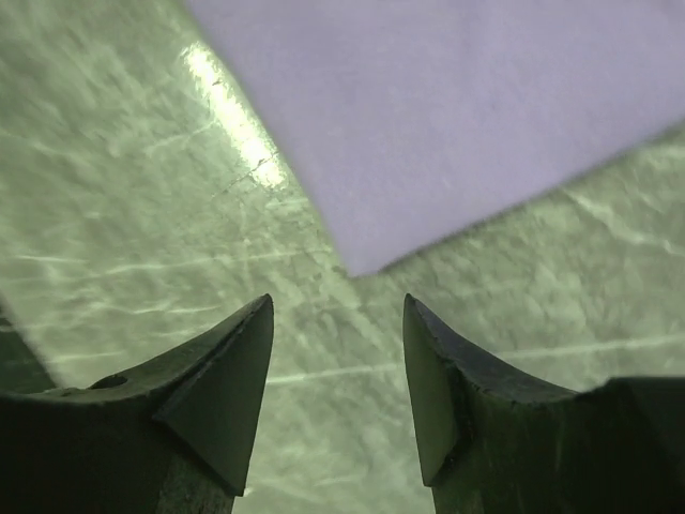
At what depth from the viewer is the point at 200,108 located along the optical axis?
0.764 ft

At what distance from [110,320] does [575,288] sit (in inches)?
11.08

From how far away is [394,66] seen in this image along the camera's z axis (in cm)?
21.5

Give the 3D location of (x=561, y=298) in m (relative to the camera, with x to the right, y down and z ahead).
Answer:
(0.115, 0.024, 0.229)

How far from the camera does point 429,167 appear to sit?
8.75 inches

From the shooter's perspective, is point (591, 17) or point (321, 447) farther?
point (321, 447)

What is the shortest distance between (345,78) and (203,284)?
144mm

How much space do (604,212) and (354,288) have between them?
0.138m

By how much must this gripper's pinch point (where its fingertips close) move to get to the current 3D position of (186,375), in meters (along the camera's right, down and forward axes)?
(-0.026, 0.005, -0.069)

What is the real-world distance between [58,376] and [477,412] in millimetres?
320

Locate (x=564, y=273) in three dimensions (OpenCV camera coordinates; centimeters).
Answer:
(11.5, 1.0, 22.6)

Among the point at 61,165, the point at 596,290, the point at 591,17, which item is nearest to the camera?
the point at 591,17

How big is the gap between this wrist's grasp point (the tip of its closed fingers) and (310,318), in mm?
105

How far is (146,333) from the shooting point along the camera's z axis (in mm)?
268

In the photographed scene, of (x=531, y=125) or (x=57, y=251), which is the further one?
(x=57, y=251)

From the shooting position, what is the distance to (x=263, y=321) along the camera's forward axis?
0.135m

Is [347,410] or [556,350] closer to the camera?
[556,350]

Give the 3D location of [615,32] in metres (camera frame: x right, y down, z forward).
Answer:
(0.126, -0.106, 0.198)

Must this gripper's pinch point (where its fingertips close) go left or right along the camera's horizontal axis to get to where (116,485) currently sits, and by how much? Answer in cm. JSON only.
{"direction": "left", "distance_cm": 2.7}

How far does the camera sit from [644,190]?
0.694 feet

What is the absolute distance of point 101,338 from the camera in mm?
274

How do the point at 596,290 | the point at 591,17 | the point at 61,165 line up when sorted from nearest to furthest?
the point at 591,17
the point at 596,290
the point at 61,165

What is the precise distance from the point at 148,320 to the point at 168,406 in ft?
0.736

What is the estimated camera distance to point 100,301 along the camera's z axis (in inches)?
10.56

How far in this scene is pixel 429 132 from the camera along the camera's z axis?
21.9 cm

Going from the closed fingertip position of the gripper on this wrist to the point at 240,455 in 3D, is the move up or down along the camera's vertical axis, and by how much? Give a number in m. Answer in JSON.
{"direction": "down", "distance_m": 0.033}

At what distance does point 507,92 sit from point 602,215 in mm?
80
